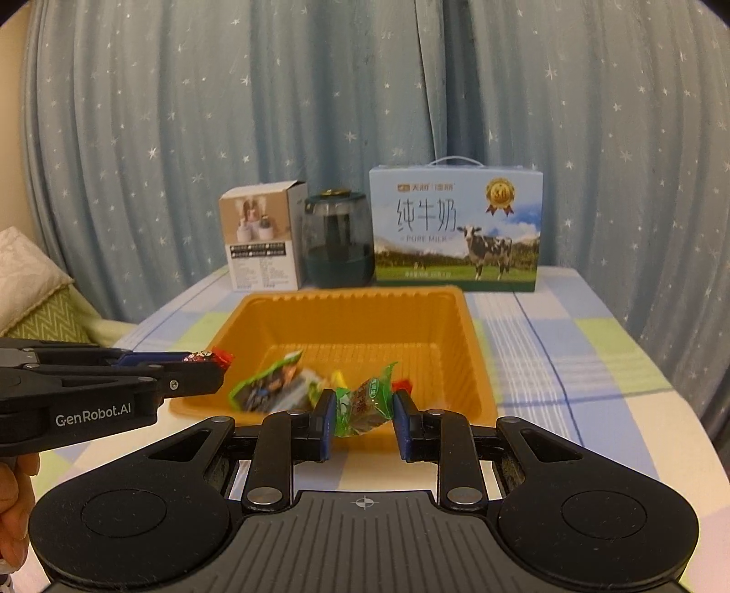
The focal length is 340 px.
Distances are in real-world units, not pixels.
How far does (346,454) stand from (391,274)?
341 millimetres

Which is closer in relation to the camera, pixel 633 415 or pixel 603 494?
pixel 603 494

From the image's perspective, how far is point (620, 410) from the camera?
277 millimetres

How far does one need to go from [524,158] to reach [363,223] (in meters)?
0.387

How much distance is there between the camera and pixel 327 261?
1.839 feet

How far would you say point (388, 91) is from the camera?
1.791 feet

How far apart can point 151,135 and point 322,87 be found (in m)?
0.491

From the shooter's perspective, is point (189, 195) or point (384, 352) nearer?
point (384, 352)

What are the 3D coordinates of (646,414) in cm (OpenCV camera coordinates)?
(30.4, 10.7, 26.3)

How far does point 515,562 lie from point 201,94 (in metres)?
0.946

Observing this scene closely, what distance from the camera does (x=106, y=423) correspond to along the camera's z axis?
89 mm

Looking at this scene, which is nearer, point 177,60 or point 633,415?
point 633,415

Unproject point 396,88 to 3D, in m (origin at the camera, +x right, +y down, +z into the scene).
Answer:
(0.058, -0.430, 0.541)

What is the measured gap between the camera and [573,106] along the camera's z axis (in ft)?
1.689

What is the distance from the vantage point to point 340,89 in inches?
26.00

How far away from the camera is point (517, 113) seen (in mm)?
561

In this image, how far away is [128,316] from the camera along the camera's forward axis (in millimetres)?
1027
